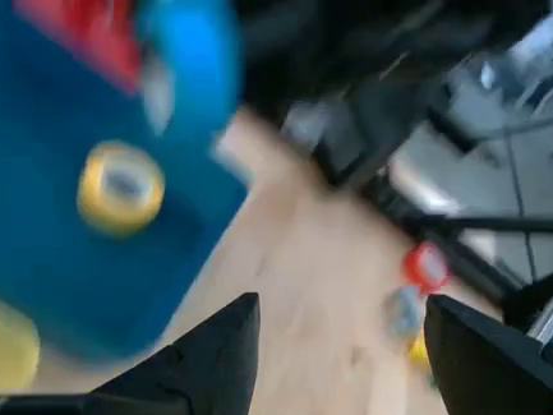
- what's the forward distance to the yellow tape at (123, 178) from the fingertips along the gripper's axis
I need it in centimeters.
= 23.1
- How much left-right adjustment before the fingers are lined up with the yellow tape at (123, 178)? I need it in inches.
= left 6.1
